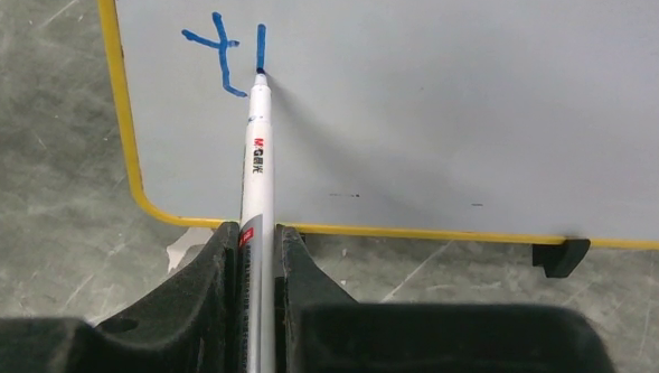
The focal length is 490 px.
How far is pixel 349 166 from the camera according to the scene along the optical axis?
0.232 meters

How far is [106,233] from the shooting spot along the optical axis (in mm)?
270

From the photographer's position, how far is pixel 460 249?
11.98 inches

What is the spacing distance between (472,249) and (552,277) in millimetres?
46

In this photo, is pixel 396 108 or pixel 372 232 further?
pixel 372 232

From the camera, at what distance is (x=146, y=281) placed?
27.1cm

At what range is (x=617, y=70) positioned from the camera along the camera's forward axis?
204 mm

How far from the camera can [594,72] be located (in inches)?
8.03

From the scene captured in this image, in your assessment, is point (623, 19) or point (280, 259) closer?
point (280, 259)

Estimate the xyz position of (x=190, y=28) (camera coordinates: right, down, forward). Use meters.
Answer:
(-0.052, -0.059, 0.175)

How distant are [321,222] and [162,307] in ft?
0.580

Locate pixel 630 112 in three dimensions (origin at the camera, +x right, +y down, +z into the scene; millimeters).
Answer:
(128, -32, 221)

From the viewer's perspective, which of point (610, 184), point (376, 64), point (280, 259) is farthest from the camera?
point (610, 184)

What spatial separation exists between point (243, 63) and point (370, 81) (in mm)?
52

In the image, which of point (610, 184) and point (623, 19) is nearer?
point (623, 19)

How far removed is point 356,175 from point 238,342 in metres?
0.137

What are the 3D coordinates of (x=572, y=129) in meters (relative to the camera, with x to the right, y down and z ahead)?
(0.107, -0.025, 0.225)

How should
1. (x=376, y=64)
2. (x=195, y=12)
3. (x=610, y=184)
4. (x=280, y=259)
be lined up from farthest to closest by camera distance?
(x=610, y=184), (x=376, y=64), (x=195, y=12), (x=280, y=259)

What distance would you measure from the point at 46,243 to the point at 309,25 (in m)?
0.200

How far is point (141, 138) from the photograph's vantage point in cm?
21.0

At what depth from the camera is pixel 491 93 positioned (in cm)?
20.8

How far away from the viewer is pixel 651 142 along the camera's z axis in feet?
0.772

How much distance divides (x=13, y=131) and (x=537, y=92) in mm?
277
